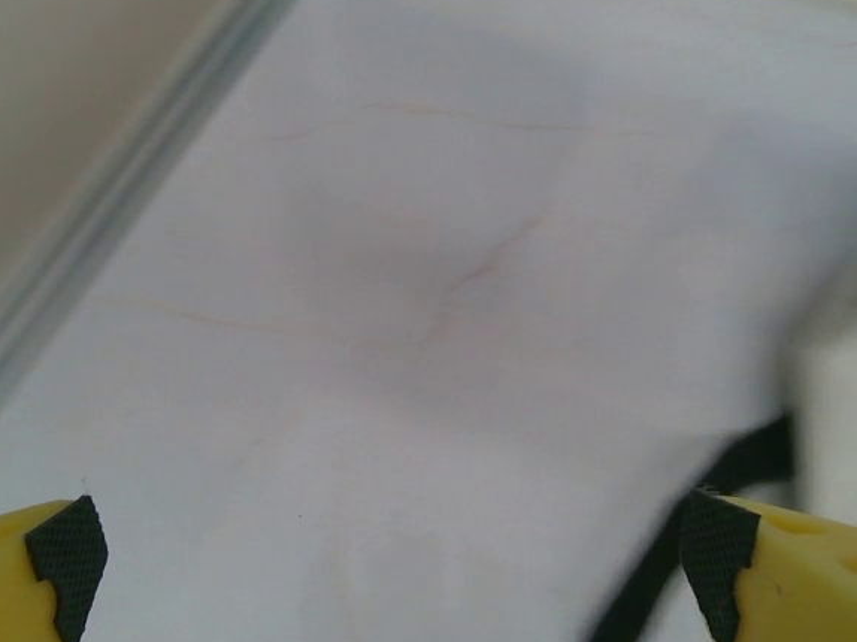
Relative to the gripper, how far over to the left or right is the thin black strip seen at column 759, row 457 in centimeters?

right by 17.1

Can you tell how far the thin black strip seen at column 759, row 457 is from the camera in centimeters? Leave out the unit.

26.6

